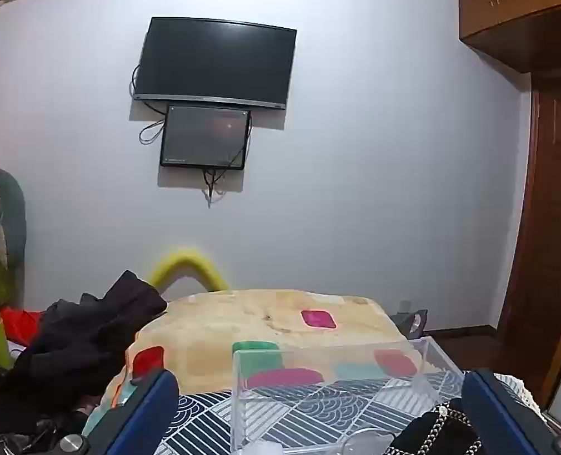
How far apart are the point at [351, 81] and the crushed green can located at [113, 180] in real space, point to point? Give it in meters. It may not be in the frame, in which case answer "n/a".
n/a

I'm checking: the television located at [215, 63] further than 0.7 m from the camera? Return a boolean. It may not be in the frame, in which case answer "n/a".
true

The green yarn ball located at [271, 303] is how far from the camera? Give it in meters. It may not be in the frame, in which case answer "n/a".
n/a

